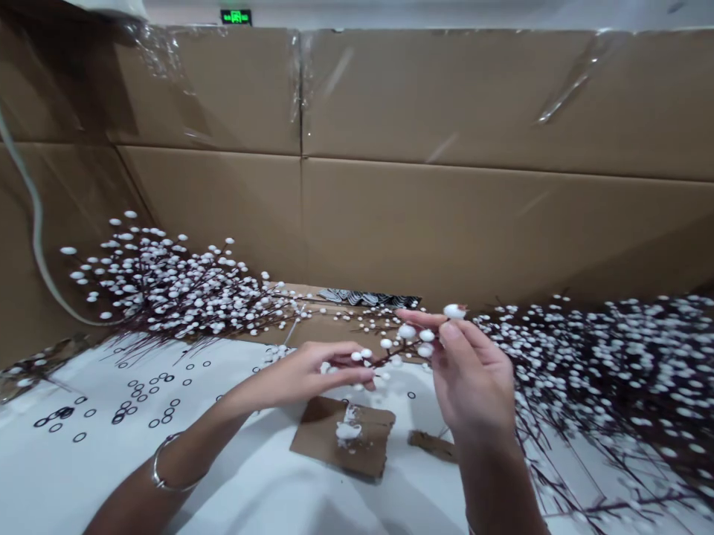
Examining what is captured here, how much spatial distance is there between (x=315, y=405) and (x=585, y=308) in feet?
2.03

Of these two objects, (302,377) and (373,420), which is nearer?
(302,377)

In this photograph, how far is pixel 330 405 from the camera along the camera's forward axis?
0.38 meters

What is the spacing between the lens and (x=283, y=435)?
1.099 feet

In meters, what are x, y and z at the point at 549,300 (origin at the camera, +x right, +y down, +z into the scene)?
(0.431, 0.101, 0.568)

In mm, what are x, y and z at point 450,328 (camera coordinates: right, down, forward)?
(74, 65, 193)

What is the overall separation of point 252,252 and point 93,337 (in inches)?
15.24

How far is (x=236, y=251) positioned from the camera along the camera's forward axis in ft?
1.70

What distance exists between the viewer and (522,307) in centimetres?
58.3

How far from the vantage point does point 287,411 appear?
0.36 m

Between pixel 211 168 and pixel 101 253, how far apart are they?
29.8 cm

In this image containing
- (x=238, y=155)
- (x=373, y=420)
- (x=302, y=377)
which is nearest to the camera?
(x=302, y=377)

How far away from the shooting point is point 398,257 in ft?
1.66

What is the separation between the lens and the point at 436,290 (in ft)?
1.83

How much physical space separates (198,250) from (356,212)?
1.309 ft

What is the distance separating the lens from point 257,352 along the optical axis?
46.1cm

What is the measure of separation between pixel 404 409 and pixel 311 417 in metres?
0.16

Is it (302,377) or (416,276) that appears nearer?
(302,377)

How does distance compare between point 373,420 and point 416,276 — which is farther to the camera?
point 416,276

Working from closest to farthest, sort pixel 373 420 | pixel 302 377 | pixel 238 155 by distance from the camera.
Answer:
1. pixel 302 377
2. pixel 373 420
3. pixel 238 155

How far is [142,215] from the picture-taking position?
1.527 ft

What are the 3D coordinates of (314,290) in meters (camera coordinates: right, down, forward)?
(-0.132, 0.093, 0.700)

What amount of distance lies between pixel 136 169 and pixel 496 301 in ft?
2.69
